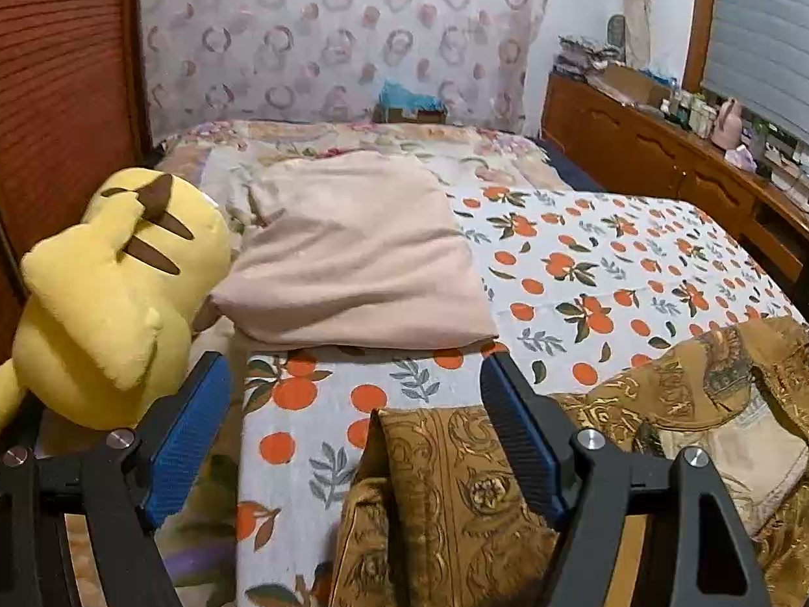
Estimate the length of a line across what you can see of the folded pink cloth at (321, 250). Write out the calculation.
Physical size ≈ 16.3 cm
Edges: (241, 250), (470, 250)
Apparent size = 470 − 241 = 229 px
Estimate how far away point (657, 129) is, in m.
1.275
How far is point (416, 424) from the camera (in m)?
0.164
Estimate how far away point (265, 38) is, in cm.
177.0
